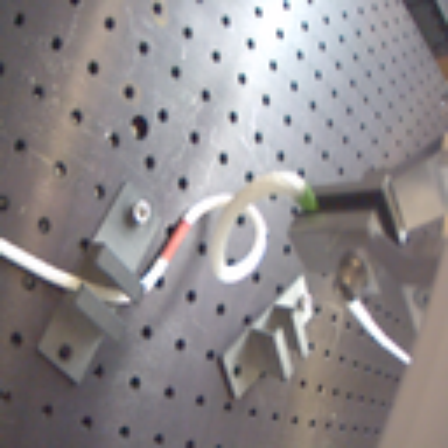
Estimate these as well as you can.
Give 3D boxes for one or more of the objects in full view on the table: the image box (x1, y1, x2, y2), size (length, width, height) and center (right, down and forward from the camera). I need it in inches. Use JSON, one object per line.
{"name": "gray metal bracket", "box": [80, 182, 158, 301], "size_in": [1.9, 1.2, 1.2], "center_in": [-2.1, 0.3, 7.7]}
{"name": "gray metal bracket", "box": [220, 276, 312, 399], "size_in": [3.5, 1.3, 1.1], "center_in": [1.6, 2.5, 10.3]}

